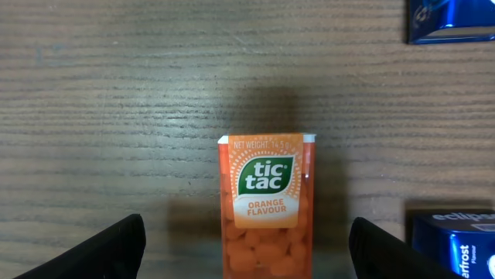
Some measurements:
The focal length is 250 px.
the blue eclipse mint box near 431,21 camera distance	92mm
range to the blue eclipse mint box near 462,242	88mm
